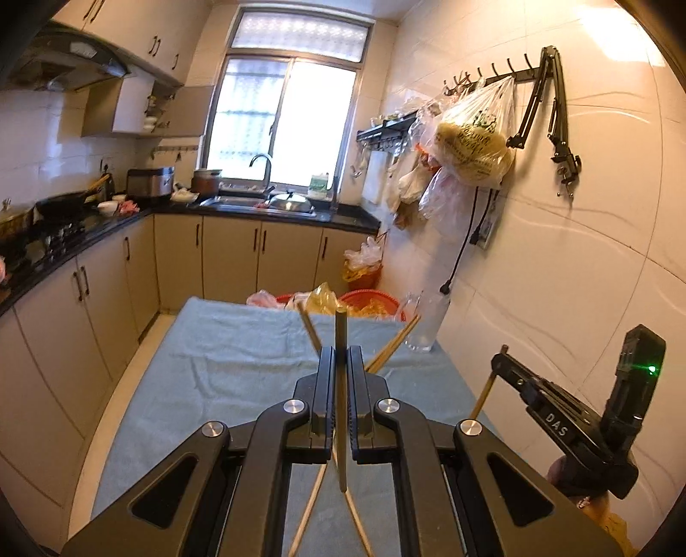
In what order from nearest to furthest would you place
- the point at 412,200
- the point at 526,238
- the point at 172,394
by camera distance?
the point at 172,394
the point at 526,238
the point at 412,200

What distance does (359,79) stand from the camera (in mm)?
1656

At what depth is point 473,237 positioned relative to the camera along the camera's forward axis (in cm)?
73.5

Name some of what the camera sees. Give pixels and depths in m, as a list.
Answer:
- blue cloth [223, 369]: 0.466 m

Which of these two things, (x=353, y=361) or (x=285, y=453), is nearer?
(x=285, y=453)

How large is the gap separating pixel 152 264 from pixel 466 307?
175.4 centimetres

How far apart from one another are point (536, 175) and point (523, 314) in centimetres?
36.3

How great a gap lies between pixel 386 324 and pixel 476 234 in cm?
39.3

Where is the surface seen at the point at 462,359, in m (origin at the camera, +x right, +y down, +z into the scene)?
(0.387, 0.237, 0.756)

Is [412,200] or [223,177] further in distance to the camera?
[223,177]

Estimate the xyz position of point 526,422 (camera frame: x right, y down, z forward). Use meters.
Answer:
(0.451, 0.336, 0.461)

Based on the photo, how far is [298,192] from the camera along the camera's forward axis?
2032 millimetres

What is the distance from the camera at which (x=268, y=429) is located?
0.218 feet

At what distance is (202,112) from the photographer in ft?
4.953

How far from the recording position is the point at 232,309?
2.151 feet

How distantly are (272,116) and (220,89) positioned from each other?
542 millimetres

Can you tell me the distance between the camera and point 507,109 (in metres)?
0.509

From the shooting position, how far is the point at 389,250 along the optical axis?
1.427m
